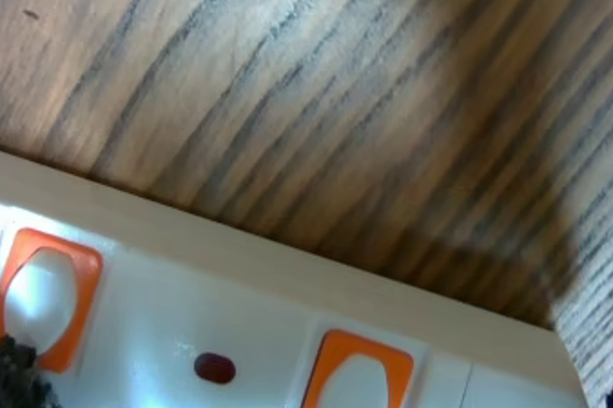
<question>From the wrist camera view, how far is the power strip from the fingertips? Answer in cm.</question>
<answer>1.3 centimeters</answer>
